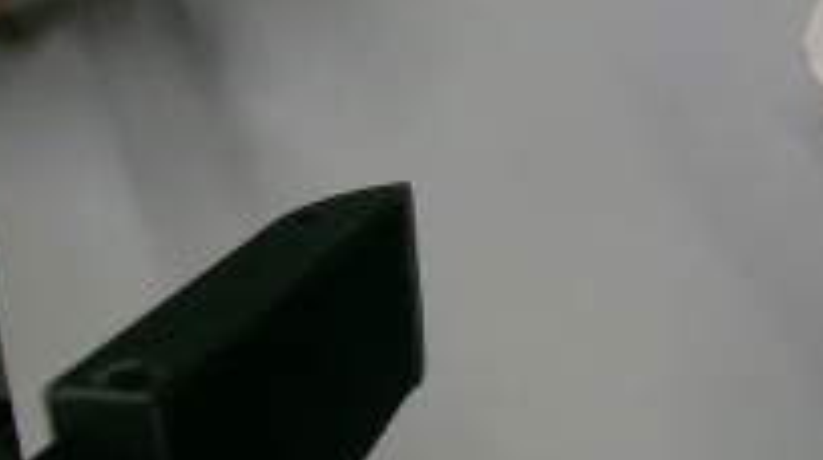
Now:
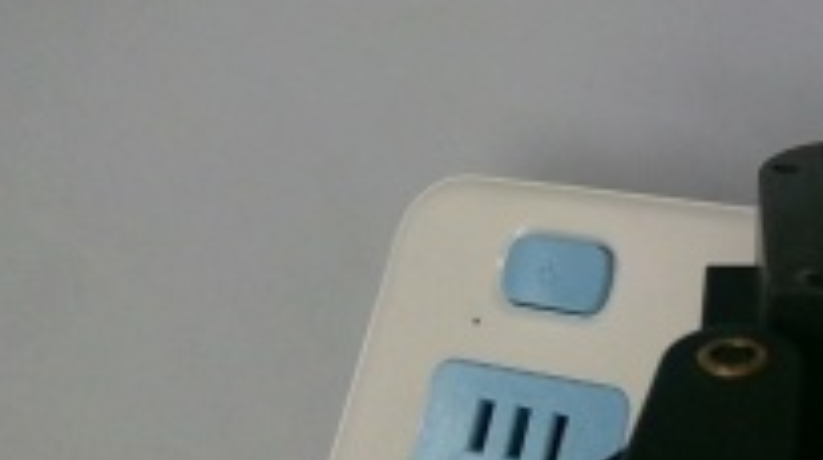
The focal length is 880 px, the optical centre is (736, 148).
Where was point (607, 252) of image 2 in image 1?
out of view
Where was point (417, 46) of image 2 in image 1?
out of view
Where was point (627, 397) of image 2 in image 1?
out of view
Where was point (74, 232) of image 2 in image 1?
out of view
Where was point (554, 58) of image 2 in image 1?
out of view
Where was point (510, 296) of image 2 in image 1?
out of view
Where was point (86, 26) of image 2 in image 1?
out of view
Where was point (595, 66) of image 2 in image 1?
out of view
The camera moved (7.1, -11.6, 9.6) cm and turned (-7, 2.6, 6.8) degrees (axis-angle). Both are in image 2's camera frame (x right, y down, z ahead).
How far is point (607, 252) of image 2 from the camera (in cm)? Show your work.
In image 1: out of view, so can't triangulate
Estimated depth ≈ 14.2 cm
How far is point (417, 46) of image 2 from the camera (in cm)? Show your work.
In image 1: out of view, so can't triangulate
Estimated depth ≈ 19.9 cm
